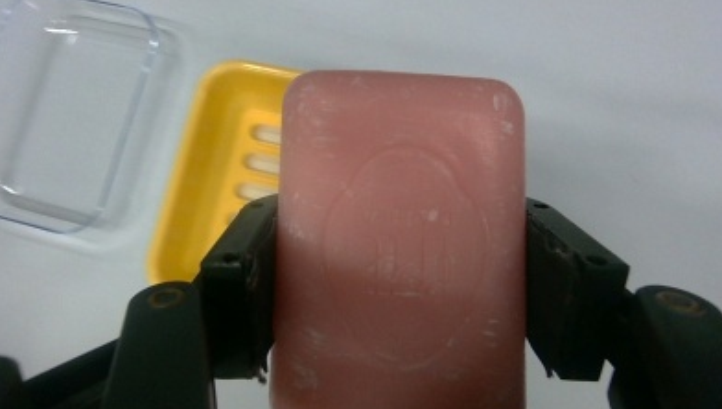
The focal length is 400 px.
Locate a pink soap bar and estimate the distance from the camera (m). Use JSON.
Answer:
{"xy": [400, 253], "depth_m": 0.071}

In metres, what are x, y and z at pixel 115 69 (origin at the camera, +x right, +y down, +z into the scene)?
(-0.155, -0.085, 0.247)

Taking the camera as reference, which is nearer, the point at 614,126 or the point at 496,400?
the point at 496,400

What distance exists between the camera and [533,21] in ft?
0.780

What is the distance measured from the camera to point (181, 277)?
209 millimetres

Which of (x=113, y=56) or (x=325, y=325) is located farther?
(x=113, y=56)

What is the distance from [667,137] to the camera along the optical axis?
225 millimetres

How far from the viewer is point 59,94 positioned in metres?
0.247

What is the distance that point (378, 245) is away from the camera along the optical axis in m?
0.071

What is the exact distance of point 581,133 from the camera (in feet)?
0.748

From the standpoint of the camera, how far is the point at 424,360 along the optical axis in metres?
0.072

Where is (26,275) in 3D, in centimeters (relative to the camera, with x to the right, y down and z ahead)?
(-20.0, 4.3, 23.4)

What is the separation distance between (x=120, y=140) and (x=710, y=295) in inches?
13.53

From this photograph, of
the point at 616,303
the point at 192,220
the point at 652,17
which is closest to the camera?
the point at 616,303

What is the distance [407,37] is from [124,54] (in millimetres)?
178

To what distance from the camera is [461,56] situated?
0.237m

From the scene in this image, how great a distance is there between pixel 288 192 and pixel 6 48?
11.71 inches

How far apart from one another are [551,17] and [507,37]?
0.095 ft
